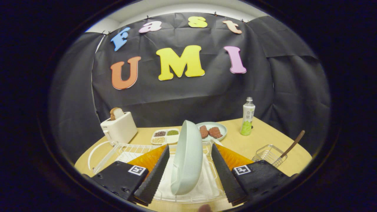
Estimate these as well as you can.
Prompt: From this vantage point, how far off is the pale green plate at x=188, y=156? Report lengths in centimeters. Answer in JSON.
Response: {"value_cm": 10.8}

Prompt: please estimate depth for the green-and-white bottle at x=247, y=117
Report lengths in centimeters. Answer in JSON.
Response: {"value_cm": 39.8}

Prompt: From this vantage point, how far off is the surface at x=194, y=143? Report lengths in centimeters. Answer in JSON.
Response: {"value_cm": 12.7}

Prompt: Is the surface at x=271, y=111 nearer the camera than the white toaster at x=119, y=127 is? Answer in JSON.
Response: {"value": false}

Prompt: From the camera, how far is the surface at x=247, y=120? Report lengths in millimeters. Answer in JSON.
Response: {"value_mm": 403}

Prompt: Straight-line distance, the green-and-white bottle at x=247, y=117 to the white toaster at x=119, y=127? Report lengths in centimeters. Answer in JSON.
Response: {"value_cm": 64.6}

